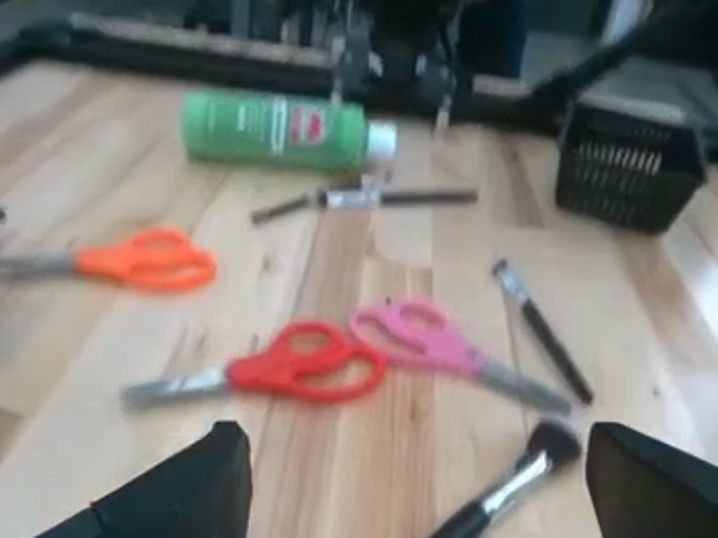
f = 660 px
**If you stood facing the lens, would the green bottle at pixel <241, 127> be on your right compared to the white cap at pixel <382, 133>?
A. yes
B. no**
A. yes

**If the robot's rightward approach in the camera view was meant to end in line with the green bottle at pixel <241, 127>, which error did it make, stopped short or overshot?
A. overshot
B. stopped short**
A. overshot

